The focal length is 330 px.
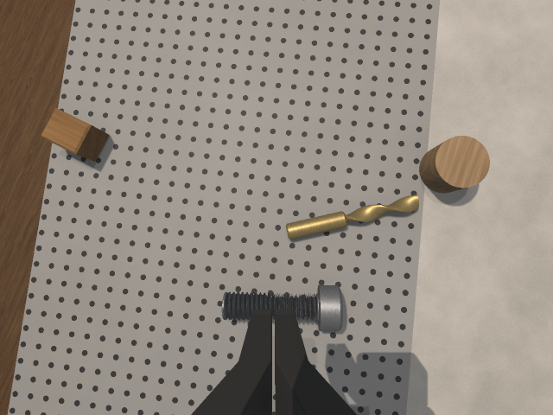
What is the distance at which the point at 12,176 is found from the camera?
994 millimetres

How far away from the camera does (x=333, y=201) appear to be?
0.830ft

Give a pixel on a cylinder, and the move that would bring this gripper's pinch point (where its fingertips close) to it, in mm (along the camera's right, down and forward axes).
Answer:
(454,164), offset (121, -69, 121)

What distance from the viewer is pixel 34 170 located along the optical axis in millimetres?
992

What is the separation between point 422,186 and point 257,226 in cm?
12.9

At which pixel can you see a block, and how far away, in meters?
(74, 135), 0.240 meters

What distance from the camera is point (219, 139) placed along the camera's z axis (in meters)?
0.261

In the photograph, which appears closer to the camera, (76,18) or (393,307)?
(393,307)

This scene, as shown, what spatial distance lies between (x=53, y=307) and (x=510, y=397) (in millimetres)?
348

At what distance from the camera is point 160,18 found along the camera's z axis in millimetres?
272

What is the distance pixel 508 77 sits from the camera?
25.4 cm

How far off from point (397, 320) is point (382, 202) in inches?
3.46

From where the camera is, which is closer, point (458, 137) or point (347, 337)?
point (458, 137)

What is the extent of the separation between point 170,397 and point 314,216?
0.174 metres

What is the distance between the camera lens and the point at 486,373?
0.238m

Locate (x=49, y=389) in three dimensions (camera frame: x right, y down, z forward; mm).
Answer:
(-174, 140, 253)

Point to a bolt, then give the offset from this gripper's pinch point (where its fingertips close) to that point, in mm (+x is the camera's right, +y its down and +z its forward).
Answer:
(307, 306), offset (22, 28, 125)

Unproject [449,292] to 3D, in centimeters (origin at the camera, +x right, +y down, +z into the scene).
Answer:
(12.8, 6.3, 24.4)

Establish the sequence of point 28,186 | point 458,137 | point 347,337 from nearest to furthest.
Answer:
point 458,137
point 347,337
point 28,186

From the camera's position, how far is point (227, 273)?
0.829 ft
